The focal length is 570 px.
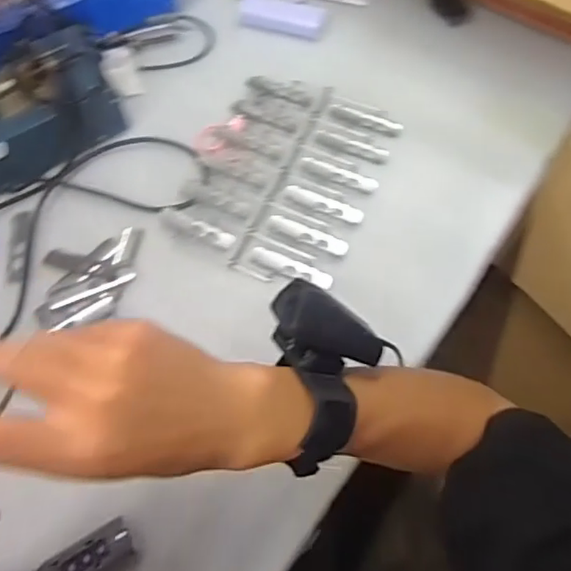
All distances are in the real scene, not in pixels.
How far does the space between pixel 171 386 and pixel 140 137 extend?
0.408 m

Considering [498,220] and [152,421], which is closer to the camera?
[152,421]

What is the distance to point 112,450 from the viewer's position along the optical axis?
260 mm

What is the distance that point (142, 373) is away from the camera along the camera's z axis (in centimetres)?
27.2

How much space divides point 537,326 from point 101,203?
1.756 ft

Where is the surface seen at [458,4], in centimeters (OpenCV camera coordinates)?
(20.7, -33.6, 64.8)

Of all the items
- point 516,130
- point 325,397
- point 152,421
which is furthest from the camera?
point 516,130

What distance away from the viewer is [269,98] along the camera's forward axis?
625 millimetres

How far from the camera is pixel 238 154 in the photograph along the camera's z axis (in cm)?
60.1

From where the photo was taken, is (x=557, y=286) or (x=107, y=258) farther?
(x=557, y=286)

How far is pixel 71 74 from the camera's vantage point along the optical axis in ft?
1.836

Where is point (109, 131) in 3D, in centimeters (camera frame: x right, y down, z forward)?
(-18.9, -16.8, 60.0)

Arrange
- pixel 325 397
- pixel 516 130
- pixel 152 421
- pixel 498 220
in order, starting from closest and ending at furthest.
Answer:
1. pixel 152 421
2. pixel 325 397
3. pixel 498 220
4. pixel 516 130

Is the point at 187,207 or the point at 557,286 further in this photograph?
the point at 557,286

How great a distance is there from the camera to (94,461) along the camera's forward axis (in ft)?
0.834

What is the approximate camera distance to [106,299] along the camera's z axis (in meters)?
0.540

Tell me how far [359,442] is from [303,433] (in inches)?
2.40

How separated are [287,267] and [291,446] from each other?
0.810 ft

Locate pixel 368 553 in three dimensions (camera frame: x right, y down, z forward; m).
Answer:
(0.082, 0.260, 0.608)

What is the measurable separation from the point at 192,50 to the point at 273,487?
19.25 inches

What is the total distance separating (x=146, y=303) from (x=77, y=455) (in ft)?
0.978

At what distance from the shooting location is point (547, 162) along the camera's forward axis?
0.581 metres

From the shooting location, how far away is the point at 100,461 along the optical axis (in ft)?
0.842
